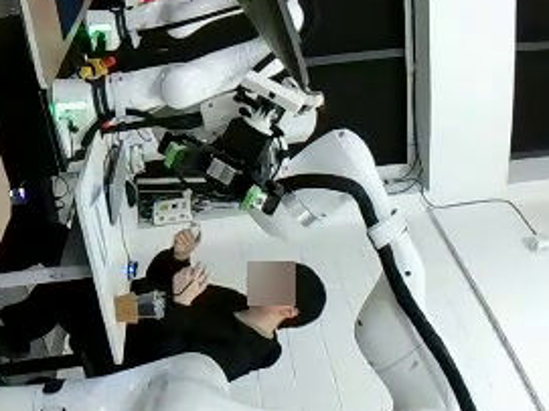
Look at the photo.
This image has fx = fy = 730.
From where the camera sits, does point (343, 118) lie nearer than point (491, 326)? Answer in JSON.
=> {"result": false}
From where the camera sits, does point (495, 252) lie nearer than point (535, 326)? Answer in JSON.
=> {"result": false}
From where the camera sits, does point (337, 231) lie nearer than point (118, 260)? Answer in JSON.
=> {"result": false}
distance camera point (335, 88)
I need it in centimeters. Answer in JSON.
=> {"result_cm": 501}
If you stretched a string from point (495, 252) straight to point (343, 118), how long would it be (centimeters)? Answer in JSON.
=> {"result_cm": 141}
How far does point (335, 88) sit from point (337, 231) (centimeters)? Answer in JSON.
=> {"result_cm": 99}
Distance of point (118, 260) relative to point (535, 326) (centimeters)? Answer in JSON.
=> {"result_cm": 263}
